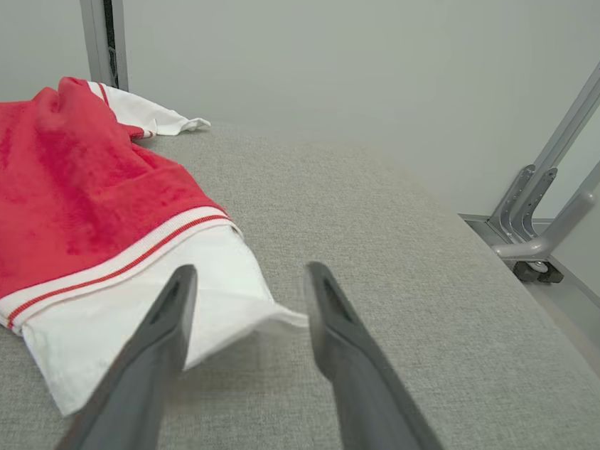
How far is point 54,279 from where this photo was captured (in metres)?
0.164

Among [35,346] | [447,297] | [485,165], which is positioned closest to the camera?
[35,346]

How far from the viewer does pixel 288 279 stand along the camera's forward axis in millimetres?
231

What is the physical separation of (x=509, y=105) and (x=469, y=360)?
812 mm

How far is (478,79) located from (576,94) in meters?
0.260

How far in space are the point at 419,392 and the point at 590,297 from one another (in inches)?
35.63

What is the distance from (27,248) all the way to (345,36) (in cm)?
68.4

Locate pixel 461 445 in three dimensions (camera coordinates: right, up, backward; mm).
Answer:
(81, -111, -182)

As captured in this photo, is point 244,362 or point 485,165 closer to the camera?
point 244,362

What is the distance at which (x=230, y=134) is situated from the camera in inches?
16.23

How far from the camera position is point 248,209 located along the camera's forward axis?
0.920 feet

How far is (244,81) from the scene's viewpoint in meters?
0.699

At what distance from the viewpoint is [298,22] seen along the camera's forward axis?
2.183 ft

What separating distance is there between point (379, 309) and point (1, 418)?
209 millimetres

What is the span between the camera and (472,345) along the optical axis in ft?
0.781

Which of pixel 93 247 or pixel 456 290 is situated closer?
pixel 93 247

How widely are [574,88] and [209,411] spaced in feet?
3.444

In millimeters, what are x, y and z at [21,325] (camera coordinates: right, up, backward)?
(-131, -47, -145)

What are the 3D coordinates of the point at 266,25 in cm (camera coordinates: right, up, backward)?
(-6.3, 36.4, -65.3)

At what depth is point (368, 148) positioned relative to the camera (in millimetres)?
490

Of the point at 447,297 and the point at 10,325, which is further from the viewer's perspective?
the point at 447,297

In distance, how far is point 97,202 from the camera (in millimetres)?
198

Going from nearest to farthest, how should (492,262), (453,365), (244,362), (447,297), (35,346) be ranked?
(35,346) → (244,362) → (453,365) → (447,297) → (492,262)
